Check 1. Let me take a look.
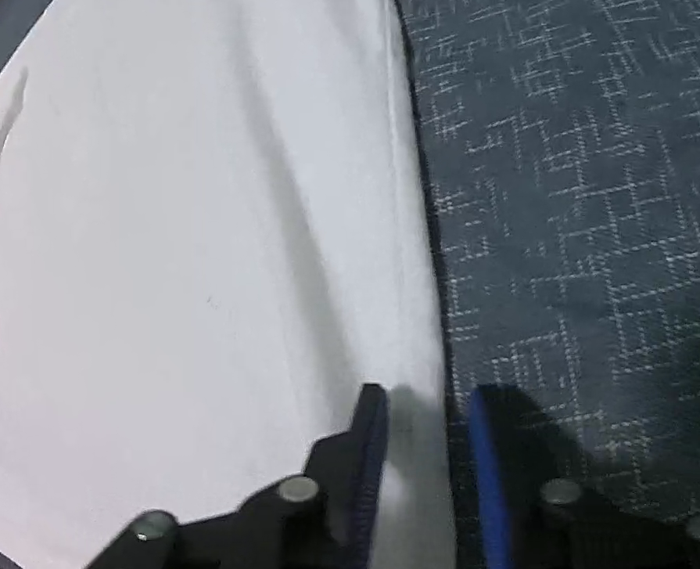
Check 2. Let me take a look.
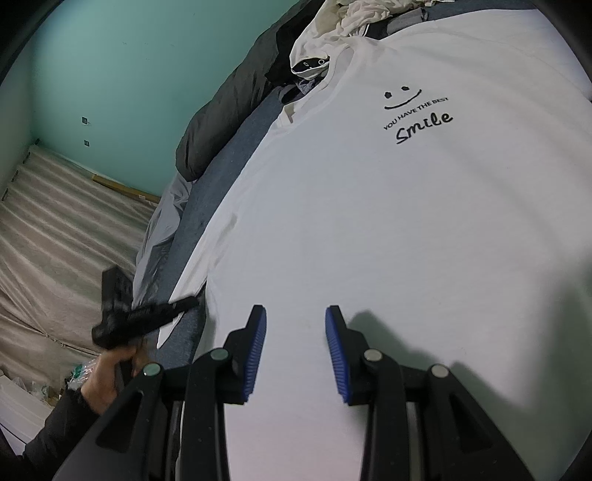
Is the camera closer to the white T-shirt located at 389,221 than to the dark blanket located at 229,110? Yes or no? yes
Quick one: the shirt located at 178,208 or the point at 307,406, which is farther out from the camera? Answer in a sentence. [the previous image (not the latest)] Of the two, the point at 307,406 and the shirt located at 178,208, the farther is the shirt located at 178,208.
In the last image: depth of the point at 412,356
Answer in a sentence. Along the camera's viewing axis, the point at 412,356 is 84 millimetres out.
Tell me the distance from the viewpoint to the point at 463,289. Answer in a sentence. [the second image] The point at 463,289 lies at roughly 76 millimetres from the camera.
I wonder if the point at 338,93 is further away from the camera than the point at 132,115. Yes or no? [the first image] no
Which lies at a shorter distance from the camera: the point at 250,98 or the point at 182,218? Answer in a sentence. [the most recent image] Measured from the camera, the closer of the point at 250,98 and the point at 182,218 is the point at 250,98.
